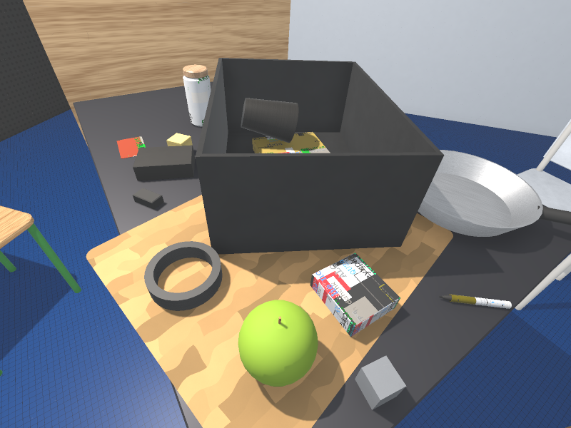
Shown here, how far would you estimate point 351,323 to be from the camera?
34.7cm

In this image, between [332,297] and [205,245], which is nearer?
[332,297]

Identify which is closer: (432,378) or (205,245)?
(432,378)

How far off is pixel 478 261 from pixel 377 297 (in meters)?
0.209

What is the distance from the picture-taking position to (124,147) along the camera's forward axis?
2.160 ft

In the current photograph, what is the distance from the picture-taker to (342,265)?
1.342 feet

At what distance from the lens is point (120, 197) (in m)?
0.531

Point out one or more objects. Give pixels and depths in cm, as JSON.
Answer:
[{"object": "jar", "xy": [197, 92], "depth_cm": 68.9}, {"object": "box", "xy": [164, 162], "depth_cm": 56.4}, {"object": "block", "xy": [148, 198], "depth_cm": 50.7}]

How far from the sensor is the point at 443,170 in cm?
64.0

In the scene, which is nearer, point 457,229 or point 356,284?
point 356,284

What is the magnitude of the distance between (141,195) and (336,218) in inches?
13.37

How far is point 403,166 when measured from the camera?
36.9 cm

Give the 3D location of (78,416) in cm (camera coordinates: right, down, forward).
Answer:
(-71.5, 70.0, 101.3)

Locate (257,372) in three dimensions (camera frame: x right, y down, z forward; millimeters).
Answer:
(-27, 151, 279)

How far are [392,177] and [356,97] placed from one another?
1.089 feet

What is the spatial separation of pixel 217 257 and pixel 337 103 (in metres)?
0.498

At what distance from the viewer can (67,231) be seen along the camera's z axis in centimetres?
164.1

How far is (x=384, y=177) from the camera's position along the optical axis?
379 millimetres
